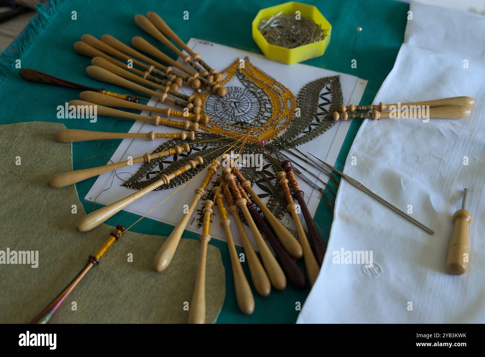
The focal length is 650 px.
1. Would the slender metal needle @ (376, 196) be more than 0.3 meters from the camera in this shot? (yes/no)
Yes
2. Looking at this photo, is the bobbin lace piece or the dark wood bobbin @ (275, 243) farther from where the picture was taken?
the bobbin lace piece
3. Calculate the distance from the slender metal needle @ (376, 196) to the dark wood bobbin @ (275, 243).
It's about 0.082 meters.
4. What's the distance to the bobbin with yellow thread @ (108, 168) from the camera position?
About 0.466 meters from the camera.
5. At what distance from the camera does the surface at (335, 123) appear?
Roughly 0.501 meters.
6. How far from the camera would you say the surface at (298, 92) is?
The surface at (298, 92) sits about 0.521 meters away.
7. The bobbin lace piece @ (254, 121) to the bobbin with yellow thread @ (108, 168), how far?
It's about 0.118 meters.
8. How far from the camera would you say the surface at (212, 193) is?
That's 0.458 meters.
